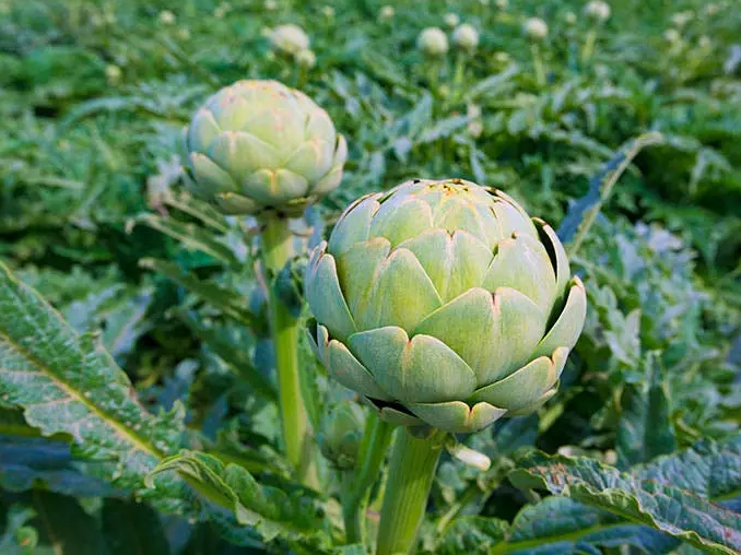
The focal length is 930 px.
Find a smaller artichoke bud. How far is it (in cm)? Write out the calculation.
Position in the image: (263, 149)
Edges: (187, 139), (344, 160)
Apparent span = √((344 − 187)² + (160 − 139)²) = 158 px
Actual span ≈ 8.6 cm
Depth = focal length × actual span ÷ apparent span = 930 × 8.6 ÷ 158 = 50.6 cm
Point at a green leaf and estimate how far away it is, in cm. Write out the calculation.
Position in the image: (246, 496)
Edges: (165, 459), (318, 527)
Apparent span = √((318 − 165)² + (527 − 459)²) = 167 px
Actual span ≈ 7.7 cm
Depth = focal length × actual span ÷ apparent span = 930 × 7.7 ÷ 167 = 42.9 cm
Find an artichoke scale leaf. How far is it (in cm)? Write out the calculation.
Position in the image: (412, 366)
Edges: (348, 340), (473, 389)
Apparent span = √((473 − 348)² + (389 − 340)²) = 134 px
Actual span ≈ 5.1 cm
Depth = focal length × actual span ÷ apparent span = 930 × 5.1 ÷ 134 = 35.4 cm
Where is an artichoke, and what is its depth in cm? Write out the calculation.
Position in the image: (445, 304)
Edges: (309, 264), (574, 343)
Apparent span = √((574 − 309)² + (343 − 264)²) = 277 px
Actual span ≈ 10.7 cm
Depth = focal length × actual span ÷ apparent span = 930 × 10.7 ÷ 277 = 35.9 cm
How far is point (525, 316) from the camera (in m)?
0.35
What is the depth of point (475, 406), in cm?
35.7
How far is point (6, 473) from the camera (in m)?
0.52
